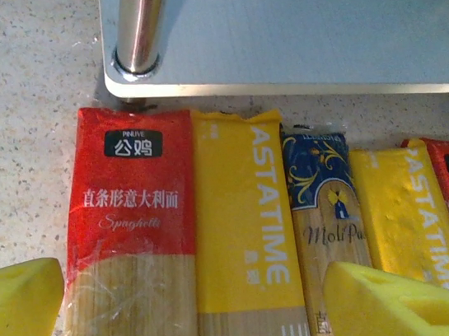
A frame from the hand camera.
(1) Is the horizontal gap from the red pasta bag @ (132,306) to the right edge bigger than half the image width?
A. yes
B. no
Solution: A
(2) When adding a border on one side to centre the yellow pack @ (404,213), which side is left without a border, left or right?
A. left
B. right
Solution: A
